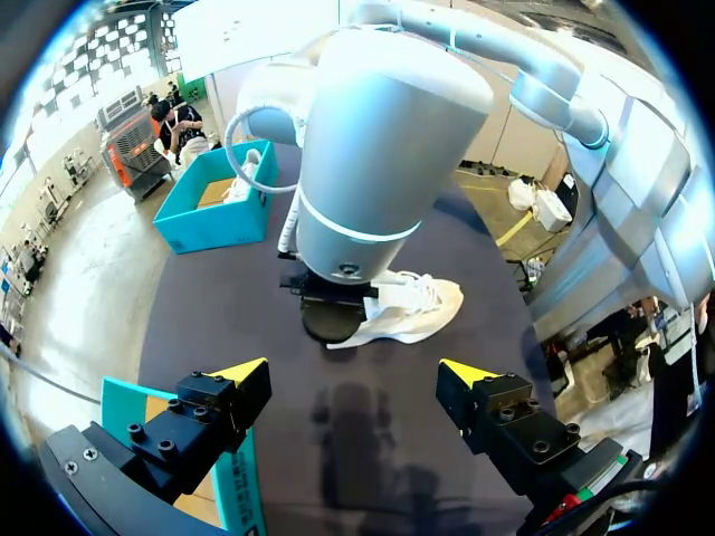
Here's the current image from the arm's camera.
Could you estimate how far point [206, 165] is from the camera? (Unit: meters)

It's 0.686 m away.

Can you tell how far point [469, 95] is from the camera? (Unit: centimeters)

Point [469, 95] sits about 7.1 cm away.

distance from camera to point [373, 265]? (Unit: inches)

Estimated at 7.3 in.

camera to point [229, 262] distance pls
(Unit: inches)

That's 21.3 in.

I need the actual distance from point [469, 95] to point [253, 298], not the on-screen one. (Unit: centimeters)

approx 51.7 cm

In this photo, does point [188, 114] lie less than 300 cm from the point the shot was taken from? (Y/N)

Y.

